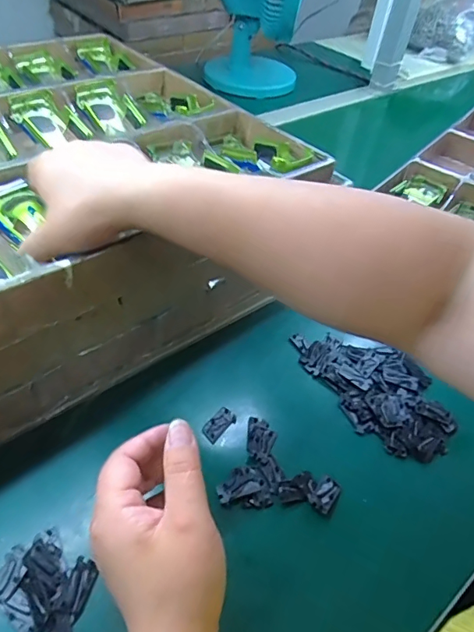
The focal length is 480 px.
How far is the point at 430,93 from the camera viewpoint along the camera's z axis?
1.197 meters

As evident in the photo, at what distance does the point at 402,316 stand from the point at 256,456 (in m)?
0.191

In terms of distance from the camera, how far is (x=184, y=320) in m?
0.493

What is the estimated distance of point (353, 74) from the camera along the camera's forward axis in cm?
106.8

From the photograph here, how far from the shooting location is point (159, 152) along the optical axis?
0.493 m

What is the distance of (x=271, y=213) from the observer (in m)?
0.286

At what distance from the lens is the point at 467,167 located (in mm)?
818

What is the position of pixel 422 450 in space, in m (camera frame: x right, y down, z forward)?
(0.165, 0.119, 0.443)

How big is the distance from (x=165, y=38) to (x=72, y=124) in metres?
0.894

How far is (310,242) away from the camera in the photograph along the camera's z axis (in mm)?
291

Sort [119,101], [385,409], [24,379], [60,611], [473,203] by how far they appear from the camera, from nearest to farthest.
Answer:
[60,611], [24,379], [385,409], [119,101], [473,203]

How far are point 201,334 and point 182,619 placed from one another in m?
0.289

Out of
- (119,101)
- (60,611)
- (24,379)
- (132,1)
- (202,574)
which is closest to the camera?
(202,574)

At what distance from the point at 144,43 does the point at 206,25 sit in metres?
0.231

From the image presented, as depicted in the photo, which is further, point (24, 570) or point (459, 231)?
point (24, 570)

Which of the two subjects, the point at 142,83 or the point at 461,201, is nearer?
the point at 142,83

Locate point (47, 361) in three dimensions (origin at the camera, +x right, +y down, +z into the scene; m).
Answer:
(-0.159, 0.038, 0.393)

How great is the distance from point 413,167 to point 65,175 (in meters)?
0.560

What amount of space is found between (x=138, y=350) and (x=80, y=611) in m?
0.214

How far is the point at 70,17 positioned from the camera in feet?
4.208

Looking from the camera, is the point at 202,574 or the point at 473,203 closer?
the point at 202,574

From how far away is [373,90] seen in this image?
101.9 centimetres

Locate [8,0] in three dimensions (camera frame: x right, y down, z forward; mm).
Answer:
(-707, -975, 1385)
